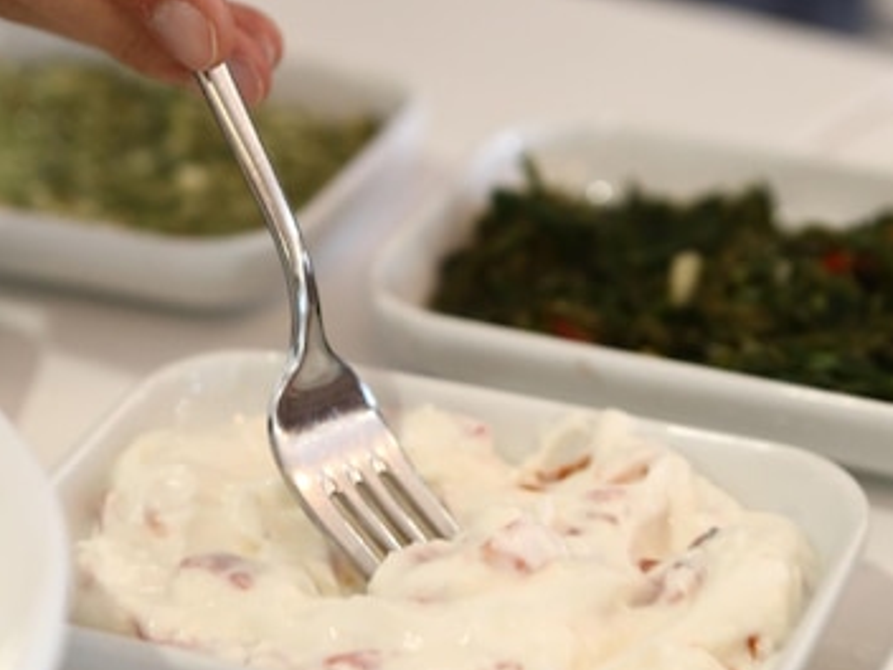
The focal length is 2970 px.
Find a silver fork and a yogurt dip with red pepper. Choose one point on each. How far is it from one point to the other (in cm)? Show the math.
Silver fork: at (328, 389), depth ≈ 56.3 cm
Yogurt dip with red pepper: at (480, 605), depth ≈ 50.4 cm
Offset in the image plane ≈ 4.5 cm
Depth offset = 56.3 - 50.4 = 5.9 cm
Total distance = √(offset in the image plane² + depth offset²) = √(4.5² + 5.9²) = 7.4 cm
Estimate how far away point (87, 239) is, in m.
0.642
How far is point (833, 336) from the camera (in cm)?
60.6
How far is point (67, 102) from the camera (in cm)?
73.9
